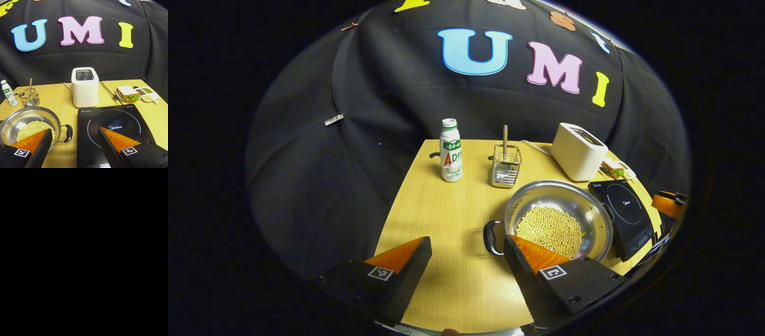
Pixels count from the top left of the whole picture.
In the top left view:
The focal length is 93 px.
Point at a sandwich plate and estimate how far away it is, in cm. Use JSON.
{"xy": [127, 93], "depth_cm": 46.6}
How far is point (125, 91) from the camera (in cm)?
48.8
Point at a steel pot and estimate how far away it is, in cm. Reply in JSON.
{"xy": [19, 118], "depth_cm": 36.3}
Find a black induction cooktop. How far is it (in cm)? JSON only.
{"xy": [116, 119], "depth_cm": 32.5}
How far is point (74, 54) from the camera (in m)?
0.731
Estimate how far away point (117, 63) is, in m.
0.781
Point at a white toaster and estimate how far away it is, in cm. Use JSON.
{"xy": [85, 87], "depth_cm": 41.1}
